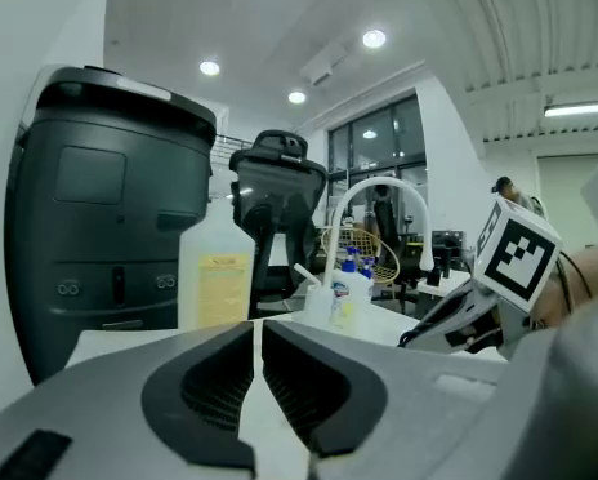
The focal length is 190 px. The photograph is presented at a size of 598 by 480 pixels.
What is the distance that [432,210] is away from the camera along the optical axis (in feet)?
13.089

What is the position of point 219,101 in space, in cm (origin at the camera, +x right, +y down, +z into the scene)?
(-232.9, -435.4, 486.5)

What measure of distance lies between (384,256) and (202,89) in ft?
20.836

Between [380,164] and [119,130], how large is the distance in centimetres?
607.6

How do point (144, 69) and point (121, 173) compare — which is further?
point (144, 69)

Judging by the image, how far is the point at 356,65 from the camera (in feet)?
13.110

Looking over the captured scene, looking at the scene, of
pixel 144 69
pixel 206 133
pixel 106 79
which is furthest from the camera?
pixel 144 69

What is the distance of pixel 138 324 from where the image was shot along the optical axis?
36.3 centimetres

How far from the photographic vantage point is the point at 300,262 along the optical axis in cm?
105.2

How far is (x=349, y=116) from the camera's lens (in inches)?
219.93

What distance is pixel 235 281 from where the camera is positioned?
25.0 centimetres

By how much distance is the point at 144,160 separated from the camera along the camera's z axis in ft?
1.140

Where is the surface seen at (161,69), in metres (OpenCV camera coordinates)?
(-3.370, -4.474, 3.144)

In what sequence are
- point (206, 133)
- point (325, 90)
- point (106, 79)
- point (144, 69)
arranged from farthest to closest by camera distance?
point (325, 90)
point (144, 69)
point (206, 133)
point (106, 79)

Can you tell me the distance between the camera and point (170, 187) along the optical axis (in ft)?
1.356

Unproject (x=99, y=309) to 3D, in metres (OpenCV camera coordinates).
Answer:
(-0.433, 0.170, 0.289)

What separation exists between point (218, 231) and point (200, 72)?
621.8 cm

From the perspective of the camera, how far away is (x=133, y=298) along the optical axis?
354 mm

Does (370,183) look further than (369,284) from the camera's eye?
No

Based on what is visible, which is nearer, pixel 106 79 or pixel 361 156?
pixel 106 79

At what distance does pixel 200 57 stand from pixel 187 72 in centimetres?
63.6

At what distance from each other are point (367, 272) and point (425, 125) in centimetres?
521.4

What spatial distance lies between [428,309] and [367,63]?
5788mm
